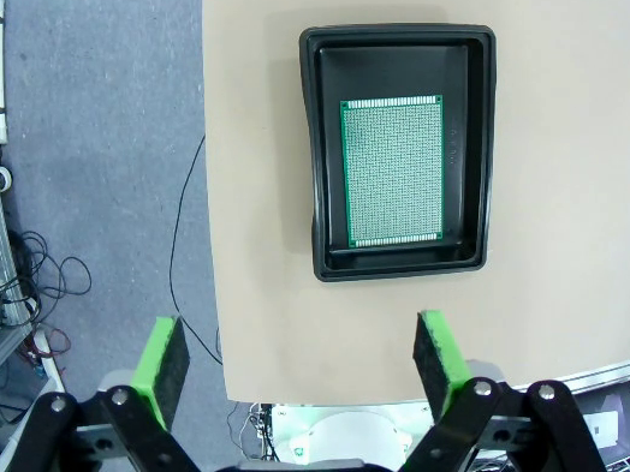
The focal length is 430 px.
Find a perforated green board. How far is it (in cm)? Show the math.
Position in the image: (392, 135)
Opposite edges: (345, 174), (442, 168)
Span in the image = √((442 − 345)² + (174 − 168)²) = 97 px
Physical span ≈ 7.8 cm
Distance = focal length × physical span / span in the image = 430 × 7.8 / 97 = 34.6 cm
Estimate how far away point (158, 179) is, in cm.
125.9
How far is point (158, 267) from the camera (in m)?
1.344
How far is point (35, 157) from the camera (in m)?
1.240
